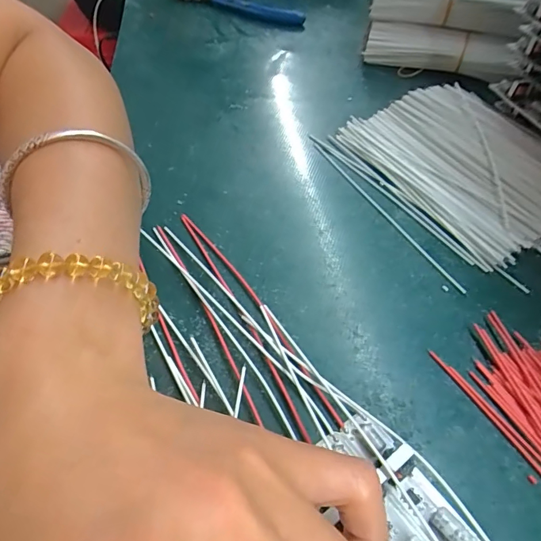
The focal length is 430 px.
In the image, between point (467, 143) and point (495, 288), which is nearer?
point (495, 288)

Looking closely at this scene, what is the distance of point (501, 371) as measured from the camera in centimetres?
18.6

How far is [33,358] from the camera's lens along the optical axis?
0.414 ft

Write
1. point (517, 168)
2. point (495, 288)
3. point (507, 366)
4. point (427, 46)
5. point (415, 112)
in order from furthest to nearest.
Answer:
point (427, 46)
point (415, 112)
point (517, 168)
point (495, 288)
point (507, 366)

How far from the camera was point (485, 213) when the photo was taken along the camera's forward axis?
243mm

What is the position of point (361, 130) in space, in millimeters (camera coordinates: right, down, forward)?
(62, -95, 293)

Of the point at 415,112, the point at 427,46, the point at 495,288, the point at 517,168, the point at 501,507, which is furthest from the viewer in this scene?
the point at 427,46

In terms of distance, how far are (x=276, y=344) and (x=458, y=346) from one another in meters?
0.083

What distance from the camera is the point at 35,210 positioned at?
8.10 inches

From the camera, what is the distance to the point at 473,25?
319 millimetres

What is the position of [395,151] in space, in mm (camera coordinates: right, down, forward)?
(81, -77, 280)

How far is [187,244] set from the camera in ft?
0.755

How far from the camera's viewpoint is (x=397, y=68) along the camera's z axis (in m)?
0.346

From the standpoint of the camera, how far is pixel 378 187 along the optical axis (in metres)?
0.263

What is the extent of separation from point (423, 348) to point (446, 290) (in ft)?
0.120

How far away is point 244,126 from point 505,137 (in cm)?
17.2

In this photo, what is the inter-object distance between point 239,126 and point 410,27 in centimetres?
15.9

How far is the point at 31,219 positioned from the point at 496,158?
261 mm

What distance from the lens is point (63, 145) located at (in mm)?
186

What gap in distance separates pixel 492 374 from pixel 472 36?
0.265 metres

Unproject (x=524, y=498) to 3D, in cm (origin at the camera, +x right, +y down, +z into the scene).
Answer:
(9.2, 8.2, 15.6)

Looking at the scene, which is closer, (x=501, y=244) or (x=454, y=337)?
(x=454, y=337)

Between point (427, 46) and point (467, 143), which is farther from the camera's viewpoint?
point (427, 46)
